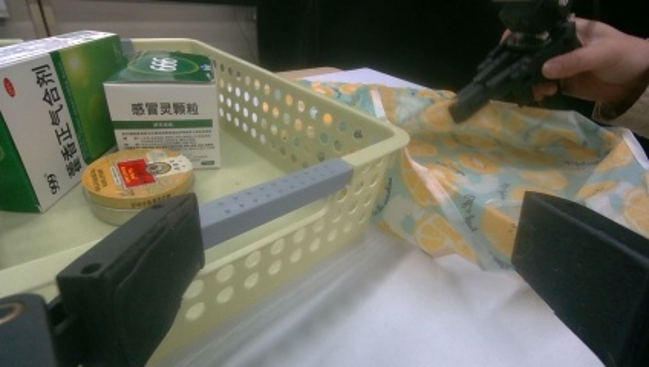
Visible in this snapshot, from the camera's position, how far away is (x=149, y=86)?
240 mm

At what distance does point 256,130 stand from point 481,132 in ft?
0.807

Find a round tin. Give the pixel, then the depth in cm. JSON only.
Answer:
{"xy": [136, 179], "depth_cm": 22.7}

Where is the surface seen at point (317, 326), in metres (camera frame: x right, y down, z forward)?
(-0.004, 0.077, 0.179)

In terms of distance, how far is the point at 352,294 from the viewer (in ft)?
0.659

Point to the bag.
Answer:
[475,190]

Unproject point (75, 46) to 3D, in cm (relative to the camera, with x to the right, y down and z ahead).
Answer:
(-17.9, -9.8, 23.6)

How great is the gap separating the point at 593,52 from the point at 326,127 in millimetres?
262

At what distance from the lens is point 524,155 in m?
0.360

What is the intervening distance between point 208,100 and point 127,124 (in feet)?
0.204

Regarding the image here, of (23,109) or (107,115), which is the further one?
(107,115)

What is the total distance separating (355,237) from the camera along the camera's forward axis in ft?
0.790

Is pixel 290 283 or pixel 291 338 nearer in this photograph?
pixel 291 338

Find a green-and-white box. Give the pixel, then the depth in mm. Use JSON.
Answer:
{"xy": [46, 115], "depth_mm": 213}

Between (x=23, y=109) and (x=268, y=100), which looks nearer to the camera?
(x=23, y=109)

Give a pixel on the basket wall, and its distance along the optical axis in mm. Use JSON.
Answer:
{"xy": [306, 199], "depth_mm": 145}

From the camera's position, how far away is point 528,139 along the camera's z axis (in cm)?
35.6

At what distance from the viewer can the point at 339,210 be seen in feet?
0.645

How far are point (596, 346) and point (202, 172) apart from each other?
0.906ft

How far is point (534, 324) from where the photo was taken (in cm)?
19.9

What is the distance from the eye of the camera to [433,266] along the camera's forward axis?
0.230 m

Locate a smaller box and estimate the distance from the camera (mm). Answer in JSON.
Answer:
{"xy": [164, 104], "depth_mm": 250}
